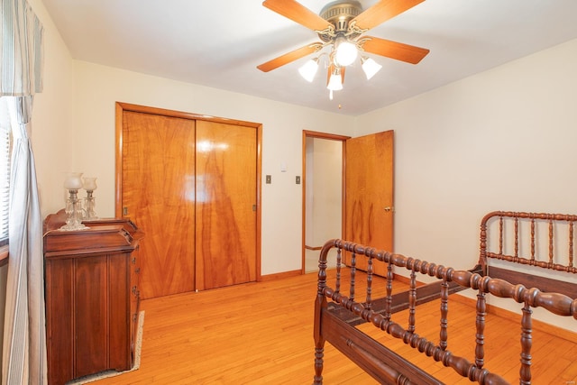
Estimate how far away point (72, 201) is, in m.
1.665
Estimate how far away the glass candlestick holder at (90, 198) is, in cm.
206.5
